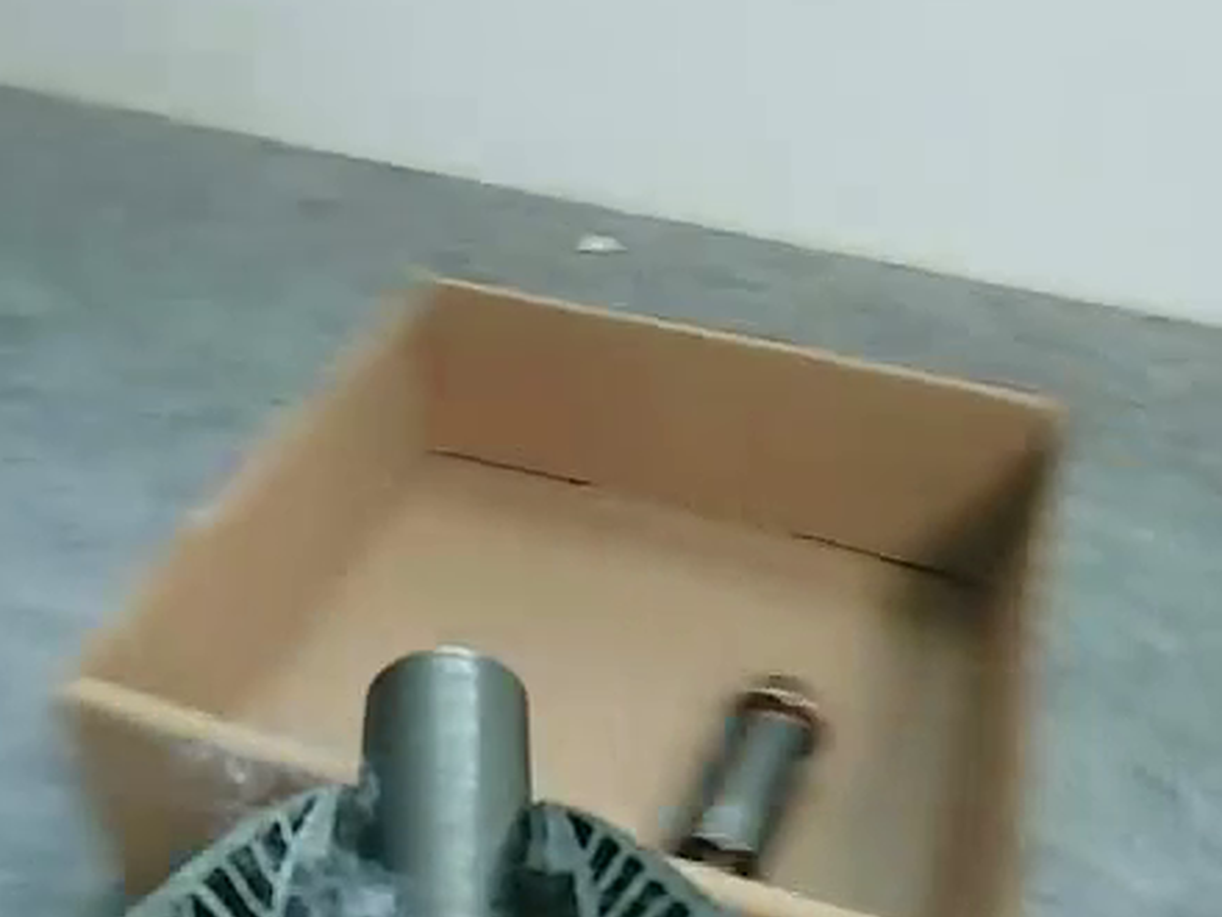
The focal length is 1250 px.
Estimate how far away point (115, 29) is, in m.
0.511
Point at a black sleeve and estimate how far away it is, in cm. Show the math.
Location: (445, 729)
Edge pixels: (373, 836), (526, 836)
Apparent size = 526 - 373 = 153 px
True size ≈ 1.4 cm
Distance from the camera = focal length · true size / apparent size = 1250 · 1.4 / 153 = 11.4 cm
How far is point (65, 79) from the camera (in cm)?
53.5
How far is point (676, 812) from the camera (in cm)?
25.2
